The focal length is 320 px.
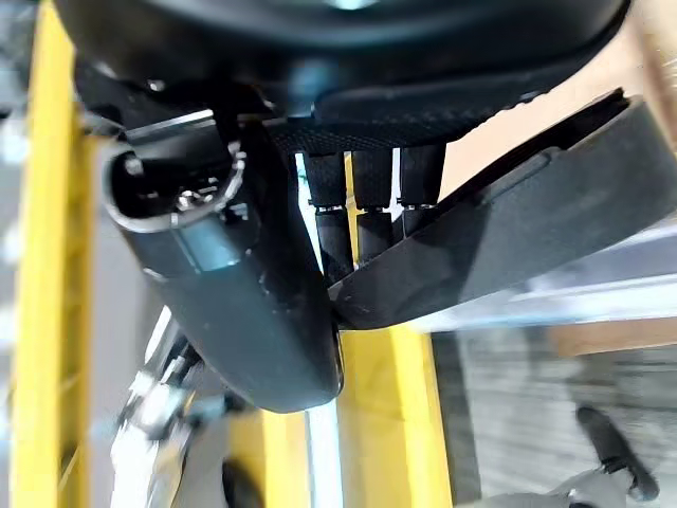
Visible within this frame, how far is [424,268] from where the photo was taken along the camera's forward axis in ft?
0.292

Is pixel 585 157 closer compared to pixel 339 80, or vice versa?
pixel 339 80

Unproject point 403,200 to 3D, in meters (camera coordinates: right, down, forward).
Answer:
(0.025, -0.025, 0.121)

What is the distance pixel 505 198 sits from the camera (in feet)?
0.253

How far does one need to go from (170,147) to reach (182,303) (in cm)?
2.9

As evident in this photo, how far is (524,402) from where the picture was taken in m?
0.785

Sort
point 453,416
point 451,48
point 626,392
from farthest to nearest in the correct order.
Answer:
point 453,416
point 626,392
point 451,48

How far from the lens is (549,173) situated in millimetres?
74

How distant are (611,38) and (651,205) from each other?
4.5cm

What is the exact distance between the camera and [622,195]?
7.4 centimetres

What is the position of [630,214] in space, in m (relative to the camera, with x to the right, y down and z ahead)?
(0.071, -0.012, 0.076)

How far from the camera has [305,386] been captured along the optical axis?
0.086 metres

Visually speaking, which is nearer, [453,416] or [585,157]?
[585,157]

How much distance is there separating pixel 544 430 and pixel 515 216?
898mm

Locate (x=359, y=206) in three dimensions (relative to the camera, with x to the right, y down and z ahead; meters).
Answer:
(0.009, -0.024, 0.130)

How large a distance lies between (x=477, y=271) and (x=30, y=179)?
0.694 m

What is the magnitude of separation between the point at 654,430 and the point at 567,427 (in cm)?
15.6

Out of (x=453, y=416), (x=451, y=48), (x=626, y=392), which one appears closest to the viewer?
(x=451, y=48)

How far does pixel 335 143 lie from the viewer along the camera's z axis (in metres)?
0.073

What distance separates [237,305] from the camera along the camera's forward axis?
2.50 inches

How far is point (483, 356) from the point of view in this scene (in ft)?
2.883

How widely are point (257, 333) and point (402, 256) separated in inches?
1.77
